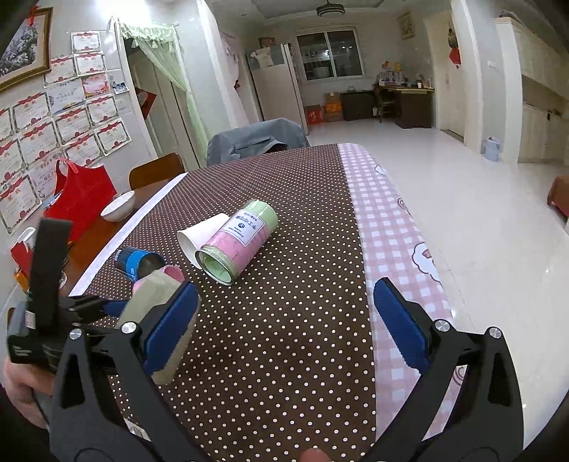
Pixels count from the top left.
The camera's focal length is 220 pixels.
> How far off is the spot at pixel (154, 177) from whoever took this picture? No need to be exact.
103 centimetres
> How far is the table @ (284, 355) located from the spot at pixel (154, 177)? No need to be exact.
116 centimetres
> Judging by depth only, is the spot at pixel (444, 122) nearer to the viewer than the table @ (284, 355)?
No
> From the camera, how far is the spot at pixel (459, 249)? No need to be exact.
104 centimetres
> Quick one: how much further out is the spot at pixel (421, 245) than the spot at pixel (418, 286)? No need to be exact.
5 centimetres
> How far is the spot at pixel (437, 148) from where the picture was taken? No need to be exact.
228 centimetres
